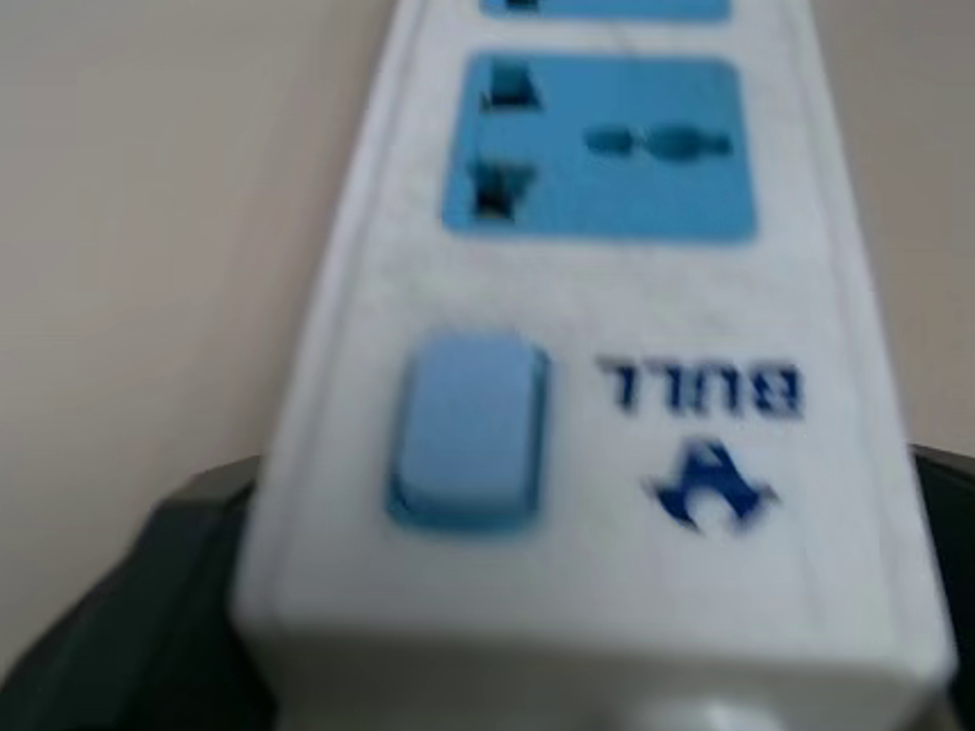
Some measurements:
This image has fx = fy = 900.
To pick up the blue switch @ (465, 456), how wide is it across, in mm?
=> roughly 11 mm
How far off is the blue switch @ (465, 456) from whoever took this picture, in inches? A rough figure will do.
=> roughly 3 in
